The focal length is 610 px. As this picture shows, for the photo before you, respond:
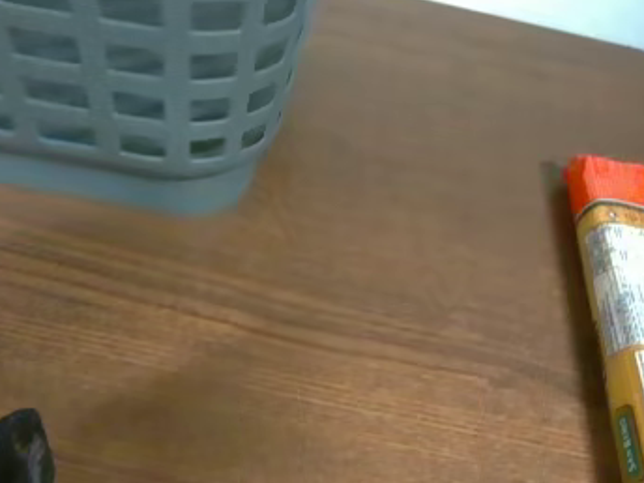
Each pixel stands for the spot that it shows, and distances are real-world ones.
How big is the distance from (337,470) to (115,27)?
18.8cm

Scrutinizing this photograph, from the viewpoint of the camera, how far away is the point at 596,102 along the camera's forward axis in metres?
0.482

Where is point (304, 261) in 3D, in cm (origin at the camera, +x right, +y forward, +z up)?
(-0.9, 31.5, -1.0)

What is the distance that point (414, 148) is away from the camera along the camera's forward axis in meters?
0.398

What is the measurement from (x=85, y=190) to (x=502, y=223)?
0.767 ft

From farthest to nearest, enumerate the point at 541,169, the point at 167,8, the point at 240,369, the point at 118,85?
the point at 541,169 > the point at 240,369 > the point at 118,85 > the point at 167,8

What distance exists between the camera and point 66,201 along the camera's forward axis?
12.58 inches

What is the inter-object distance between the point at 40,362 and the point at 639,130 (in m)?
0.441

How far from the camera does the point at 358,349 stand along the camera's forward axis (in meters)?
0.282

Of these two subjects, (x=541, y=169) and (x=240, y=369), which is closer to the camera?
(x=240, y=369)

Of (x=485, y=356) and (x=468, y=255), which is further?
(x=468, y=255)

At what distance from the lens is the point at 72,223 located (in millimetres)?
310

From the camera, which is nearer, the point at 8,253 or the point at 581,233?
the point at 8,253

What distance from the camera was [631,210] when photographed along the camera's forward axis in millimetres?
334

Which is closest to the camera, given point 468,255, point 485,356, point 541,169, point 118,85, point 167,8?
point 167,8

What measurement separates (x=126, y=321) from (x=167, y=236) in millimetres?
54

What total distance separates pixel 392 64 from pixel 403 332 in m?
0.258

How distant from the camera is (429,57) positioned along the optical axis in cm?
49.3

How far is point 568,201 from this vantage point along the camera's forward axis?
383mm

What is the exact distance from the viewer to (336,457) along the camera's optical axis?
0.803 ft

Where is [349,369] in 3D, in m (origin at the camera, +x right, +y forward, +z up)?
(0.013, 0.274, -0.057)

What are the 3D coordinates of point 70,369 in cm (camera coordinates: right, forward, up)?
(-10.3, 25.6, -5.2)

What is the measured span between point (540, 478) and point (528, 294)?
10.2cm
